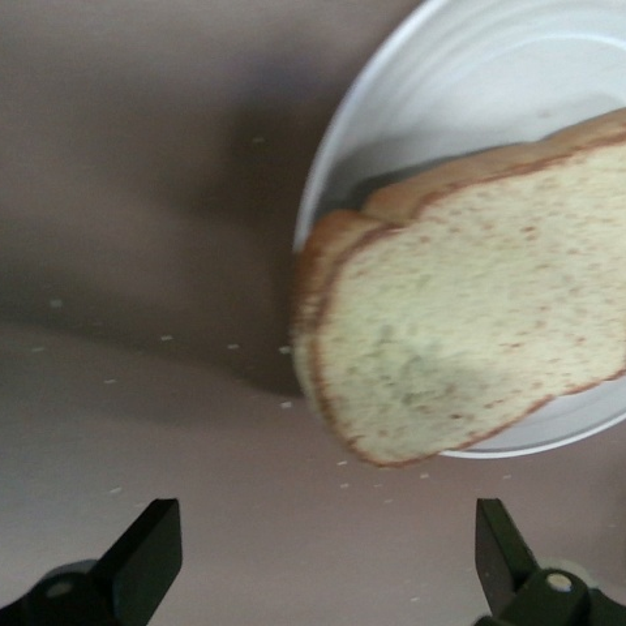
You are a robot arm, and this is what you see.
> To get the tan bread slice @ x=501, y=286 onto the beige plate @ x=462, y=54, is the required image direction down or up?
up
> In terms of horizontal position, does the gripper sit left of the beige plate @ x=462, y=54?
yes
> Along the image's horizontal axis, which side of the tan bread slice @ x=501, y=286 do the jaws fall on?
left
